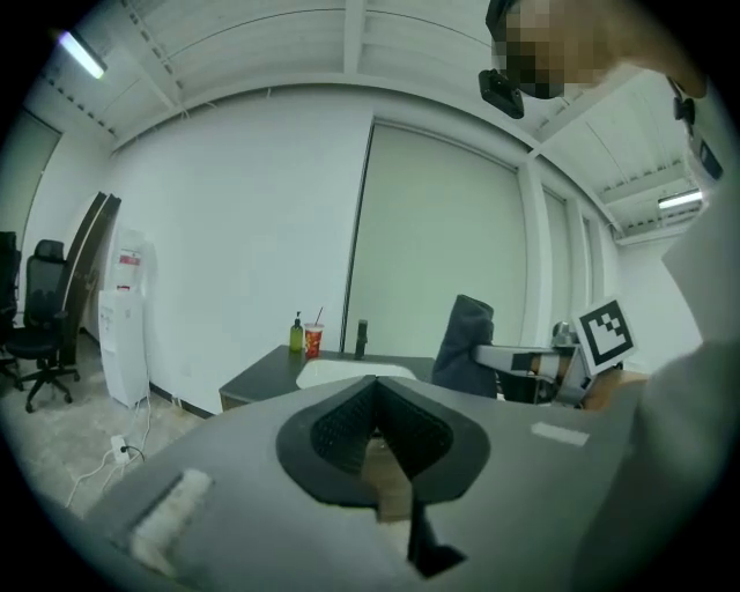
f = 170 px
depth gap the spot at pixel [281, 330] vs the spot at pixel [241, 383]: 48 cm.
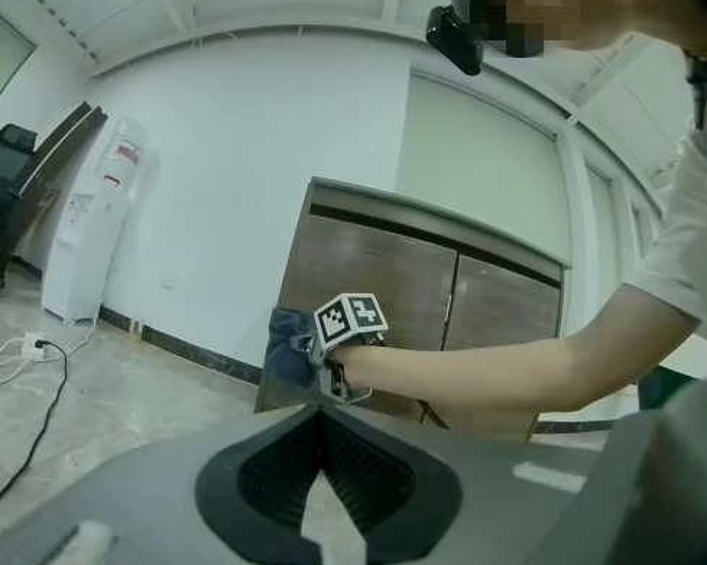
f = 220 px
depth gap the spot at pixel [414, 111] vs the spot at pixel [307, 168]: 32 cm.
